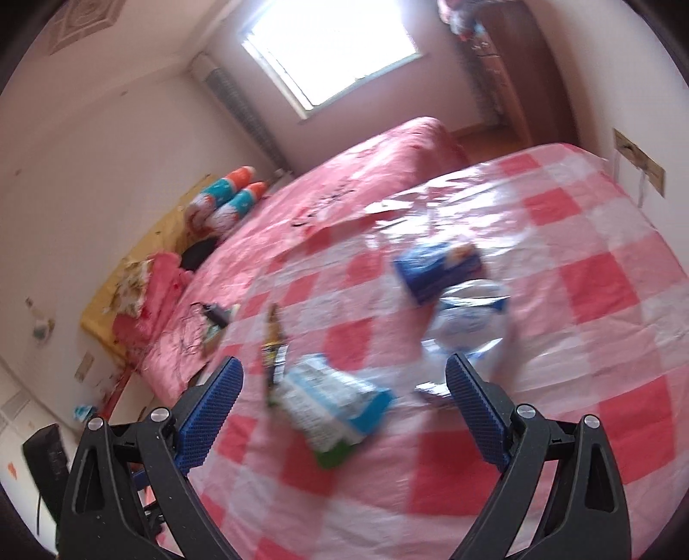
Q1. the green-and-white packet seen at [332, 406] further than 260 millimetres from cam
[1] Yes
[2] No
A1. 2

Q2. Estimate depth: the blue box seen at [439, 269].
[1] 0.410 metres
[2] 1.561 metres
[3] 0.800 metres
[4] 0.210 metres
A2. 4

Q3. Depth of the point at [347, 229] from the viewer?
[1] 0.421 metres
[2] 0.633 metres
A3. 1

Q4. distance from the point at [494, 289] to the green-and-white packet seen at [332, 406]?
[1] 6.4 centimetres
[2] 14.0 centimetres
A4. 2

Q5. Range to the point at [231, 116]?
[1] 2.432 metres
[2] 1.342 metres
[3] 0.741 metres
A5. 1

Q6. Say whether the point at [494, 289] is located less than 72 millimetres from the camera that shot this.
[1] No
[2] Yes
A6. 1

